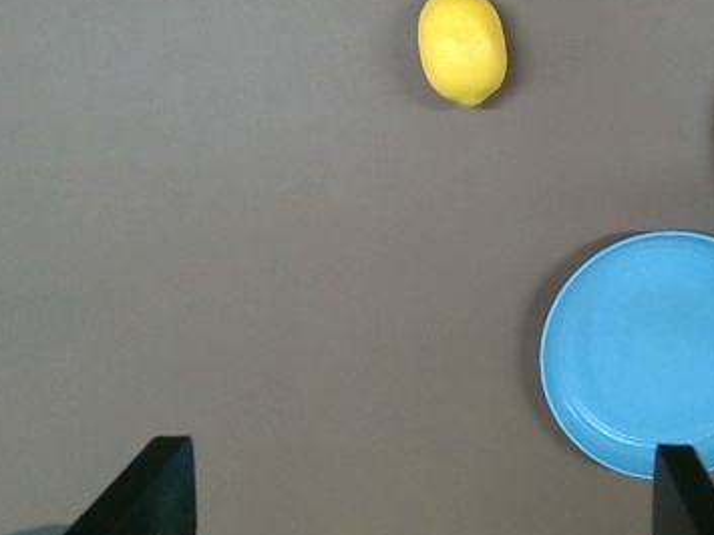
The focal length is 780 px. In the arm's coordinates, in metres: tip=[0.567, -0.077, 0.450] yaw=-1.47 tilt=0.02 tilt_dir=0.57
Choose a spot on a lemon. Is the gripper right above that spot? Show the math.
Lemon: at (461, 33)
Going straight down, the gripper lands at: (468, 227)
Gap right in the image: about -0.001 m
Gap up in the image: about 0.143 m
Image right, in the arm's axes = (cos(yaw), sin(yaw)) = (cos(-1.47), sin(-1.47)) = (0.101, -0.995)
Image up, in the arm's axes = (-sin(yaw), cos(yaw)) = (0.995, 0.101)
Move = gap right * image right + gap up * image up = -0.001 * (0.101, -0.995) + 0.143 * (0.995, 0.101) = (0.142, 0.015) m
Target = tip + move = (0.567, -0.077) + (0.142, 0.015) = (0.709, -0.062) m
Length of the move = sqrt(0.142^2 + 0.015^2) = 0.143 m
Lined up (within 0.02 m)? 0.143 >= 0.02, so no
